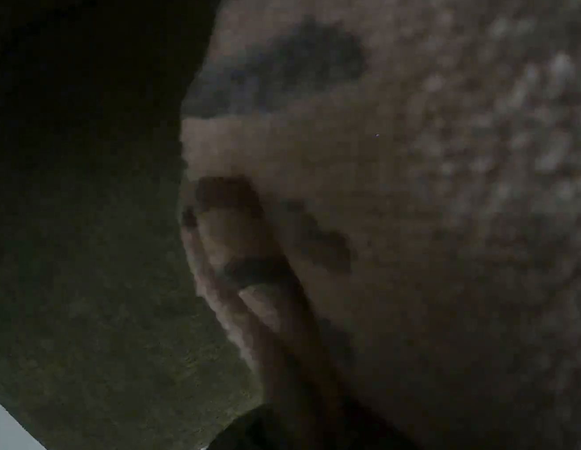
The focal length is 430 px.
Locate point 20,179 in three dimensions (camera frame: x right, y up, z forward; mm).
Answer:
(-210, 39, 332)

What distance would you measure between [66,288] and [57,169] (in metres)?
0.097

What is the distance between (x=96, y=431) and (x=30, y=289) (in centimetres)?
17.3

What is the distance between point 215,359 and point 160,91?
0.249 m

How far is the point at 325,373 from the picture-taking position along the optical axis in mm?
102

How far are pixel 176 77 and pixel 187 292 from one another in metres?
0.180

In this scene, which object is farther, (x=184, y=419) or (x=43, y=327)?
(x=184, y=419)

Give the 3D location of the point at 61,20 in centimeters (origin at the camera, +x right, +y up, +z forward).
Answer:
(-18.1, 16.5, 33.8)

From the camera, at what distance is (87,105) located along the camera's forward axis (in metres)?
0.339

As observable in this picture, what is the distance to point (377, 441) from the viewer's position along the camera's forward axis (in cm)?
8.8

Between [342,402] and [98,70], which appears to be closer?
[342,402]

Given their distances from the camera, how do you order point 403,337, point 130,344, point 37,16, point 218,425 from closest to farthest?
point 403,337 < point 37,16 < point 130,344 < point 218,425

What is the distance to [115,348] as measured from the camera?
14.95 inches

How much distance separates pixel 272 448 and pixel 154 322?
1.045 feet

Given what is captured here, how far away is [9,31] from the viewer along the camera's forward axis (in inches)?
12.73

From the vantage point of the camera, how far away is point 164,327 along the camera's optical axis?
387 mm

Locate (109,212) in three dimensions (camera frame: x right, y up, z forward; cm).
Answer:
(-14.7, 1.2, 35.2)

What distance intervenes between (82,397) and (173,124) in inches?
10.60

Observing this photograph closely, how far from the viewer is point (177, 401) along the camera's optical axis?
0.420m

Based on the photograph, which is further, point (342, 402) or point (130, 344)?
point (130, 344)

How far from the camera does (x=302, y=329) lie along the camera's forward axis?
4.11 inches

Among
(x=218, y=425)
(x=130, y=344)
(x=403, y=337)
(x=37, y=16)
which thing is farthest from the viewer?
(x=218, y=425)

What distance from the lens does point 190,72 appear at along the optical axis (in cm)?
35.5
